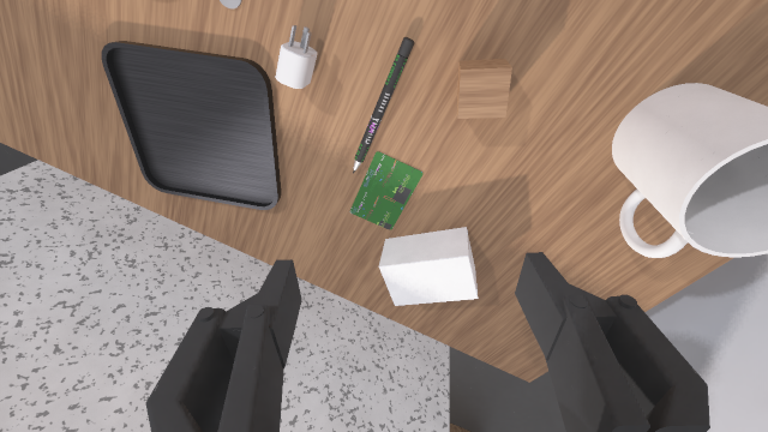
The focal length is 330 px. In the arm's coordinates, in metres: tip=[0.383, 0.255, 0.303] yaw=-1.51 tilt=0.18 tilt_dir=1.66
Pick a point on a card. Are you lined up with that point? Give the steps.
Card: pixel (385, 191)
Where the gripper would land: (431, 109)
Gap right in the image ~ -0.044 m
Gap up in the image ~ -0.090 m
Image right, in the arm's axes = (cos(yaw), sin(yaw)) = (cos(-1.51), sin(-1.51)) = (0.061, -0.998)
Image up, in the arm's axes = (-sin(yaw), cos(yaw)) = (0.998, 0.061)
Move = gap right * image right + gap up * image up = -0.044 * (0.061, -0.998) + (-0.090) * (0.998, 0.061) = (-0.093, 0.038) m
New position = tip + move = (0.383, 0.255) + (-0.093, 0.038) = (0.290, 0.293) m
Distance to move = sqrt((-0.093)**2 + 0.038**2) = 0.100 m
Lined up (within 0.02 m)? 0.100 >= 0.02, so no
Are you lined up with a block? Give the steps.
Block: pixel (483, 88)
Where the gripper would land: (431, 109)
Gap right in the image ~ 0.040 m
Gap up in the image ~ 0.029 m
Image right, in the arm's axes = (cos(yaw), sin(yaw)) = (cos(-1.51), sin(-1.51)) = (0.061, -0.998)
Image up, in the arm's axes = (-sin(yaw), cos(yaw)) = (0.998, 0.061)
Move = gap right * image right + gap up * image up = 0.040 * (0.061, -0.998) + 0.029 * (0.998, 0.061) = (0.031, -0.038) m
New position = tip + move = (0.383, 0.255) + (0.031, -0.038) = (0.414, 0.217) m
Distance to move = sqrt(0.031**2 + (-0.038)**2) = 0.049 m
Lined up (within 0.02 m)? 0.049 >= 0.02, so no
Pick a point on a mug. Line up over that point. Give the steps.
Mug: pixel (683, 156)
Where the gripper would land: (431, 109)
Gap right in the image ~ 0.166 m
Gap up in the image ~ 0.000 m
Image right, in the arm's axes = (cos(yaw), sin(yaw)) = (cos(-1.51), sin(-1.51)) = (0.061, -0.998)
Image up, in the arm's axes = (-sin(yaw), cos(yaw)) = (0.998, 0.061)
Move = gap right * image right + gap up * image up = 0.166 * (0.061, -0.998) + 0.000 * (0.998, 0.061) = (0.010, -0.166) m
New position = tip + move = (0.383, 0.255) + (0.010, -0.166) = (0.393, 0.089) m
Distance to move = sqrt(0.010**2 + (-0.166)**2) = 0.166 m
Lined up before the move (within 0.02 m)? 0.166 >= 0.02, so no
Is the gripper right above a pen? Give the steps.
Pen: pixel (383, 100)
Where the gripper would land: (431, 109)
Gap right in the image ~ -0.042 m
Gap up in the image ~ 0.011 m
Image right, in the arm's axes = (cos(yaw), sin(yaw)) = (cos(-1.51), sin(-1.51)) = (0.061, -0.998)
Image up, in the arm's axes = (-sin(yaw), cos(yaw)) = (0.998, 0.061)
Move = gap right * image right + gap up * image up = -0.042 * (0.061, -0.998) + 0.011 * (0.998, 0.061) = (0.008, 0.043) m
New position = tip + move = (0.383, 0.255) + (0.008, 0.043) = (0.391, 0.298) m
Distance to move = sqrt(0.008**2 + 0.043**2) = 0.044 m
Lined up (within 0.02 m)? 0.044 >= 0.02, so no
